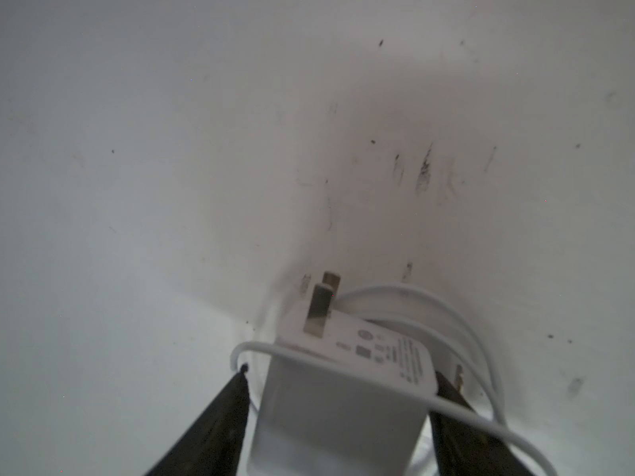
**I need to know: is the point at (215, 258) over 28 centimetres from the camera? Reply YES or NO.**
NO

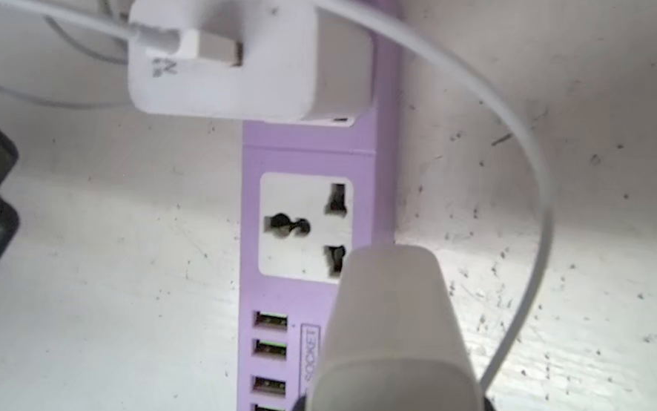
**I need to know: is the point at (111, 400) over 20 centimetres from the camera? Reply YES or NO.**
YES

